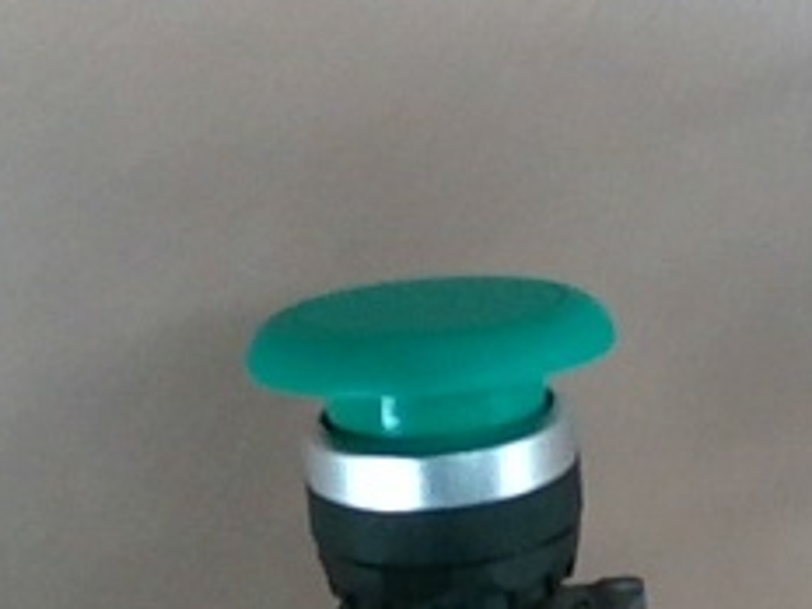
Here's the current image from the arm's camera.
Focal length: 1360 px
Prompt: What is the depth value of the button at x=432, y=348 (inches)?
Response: 5.5in

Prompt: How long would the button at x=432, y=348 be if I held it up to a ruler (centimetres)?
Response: 3.7cm

